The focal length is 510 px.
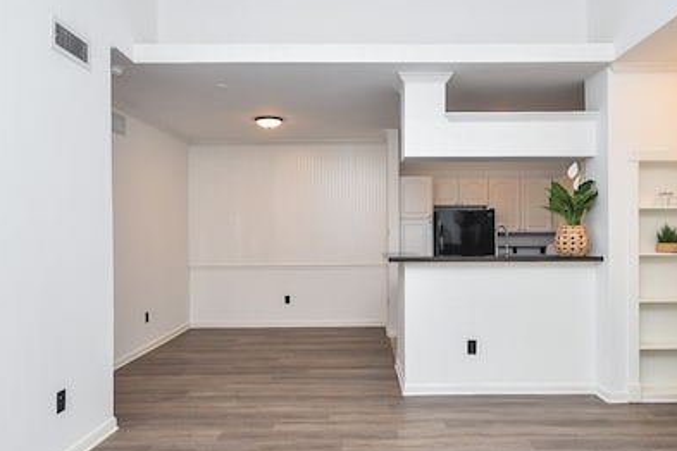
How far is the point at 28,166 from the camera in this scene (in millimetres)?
2599

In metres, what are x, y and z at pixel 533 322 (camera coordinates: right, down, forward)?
(1.52, 0.76, 3.84)

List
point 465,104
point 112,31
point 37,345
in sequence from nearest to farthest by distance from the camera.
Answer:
point 37,345 → point 112,31 → point 465,104

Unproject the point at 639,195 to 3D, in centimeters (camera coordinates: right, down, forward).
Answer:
(226, -23, 362)

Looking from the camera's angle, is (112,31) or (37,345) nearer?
(37,345)

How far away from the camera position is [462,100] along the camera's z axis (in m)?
4.74

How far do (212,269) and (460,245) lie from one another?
331 cm

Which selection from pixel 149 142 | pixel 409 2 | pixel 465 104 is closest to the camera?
pixel 409 2

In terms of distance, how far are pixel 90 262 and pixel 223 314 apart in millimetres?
3933

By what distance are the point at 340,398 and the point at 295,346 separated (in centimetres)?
188

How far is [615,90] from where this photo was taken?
3557 millimetres

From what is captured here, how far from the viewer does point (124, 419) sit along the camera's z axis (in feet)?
11.7

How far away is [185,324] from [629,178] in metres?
5.48

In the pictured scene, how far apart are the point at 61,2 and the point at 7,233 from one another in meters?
1.29

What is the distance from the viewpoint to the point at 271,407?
3704 mm

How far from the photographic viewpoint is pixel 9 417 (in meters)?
2.46

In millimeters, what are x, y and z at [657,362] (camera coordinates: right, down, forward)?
(2411, 1033, 3650)

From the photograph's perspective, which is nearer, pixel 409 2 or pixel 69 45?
pixel 69 45

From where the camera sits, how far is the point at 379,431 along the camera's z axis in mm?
3180

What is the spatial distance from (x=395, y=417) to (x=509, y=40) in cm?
298

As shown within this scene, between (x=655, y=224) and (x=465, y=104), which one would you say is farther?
(x=465, y=104)

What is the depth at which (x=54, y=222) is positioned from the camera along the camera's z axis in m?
2.80

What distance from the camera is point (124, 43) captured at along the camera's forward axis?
11.5 feet
